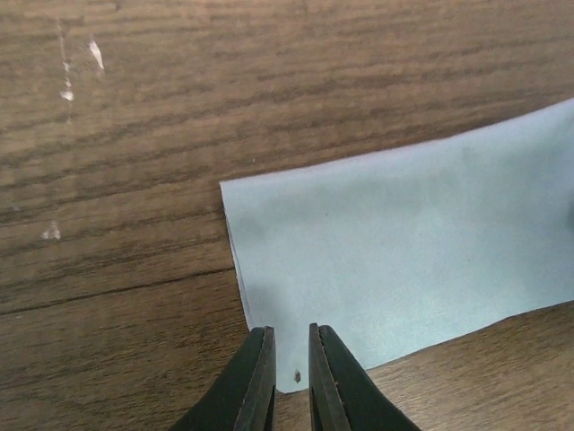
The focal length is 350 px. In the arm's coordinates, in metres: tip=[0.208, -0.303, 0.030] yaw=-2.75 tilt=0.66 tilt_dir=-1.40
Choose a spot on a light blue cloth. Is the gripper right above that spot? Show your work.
Light blue cloth: at (407, 247)
Spot straight below the gripper: (283, 338)
Gap right in the picture ≈ 0.045 m
Gap up in the picture ≈ 0.029 m
Picture right, in the arm's axes = (cos(yaw), sin(yaw)) = (cos(-2.75), sin(-2.75)) = (-0.924, -0.382)
Picture up, in the arm's axes = (-sin(yaw), cos(yaw)) = (0.382, -0.924)
Move = gap right * picture right + gap up * picture up = 0.045 * (-0.924, -0.382) + 0.029 * (0.382, -0.924) = (-0.031, -0.044) m
Target = tip + move = (0.208, -0.303) + (-0.031, -0.044) = (0.177, -0.347) m
Distance to move = sqrt((-0.031)^2 + (-0.044)^2) = 0.054 m
Lined up (within 0.02 m)? 0.054 >= 0.02, so no
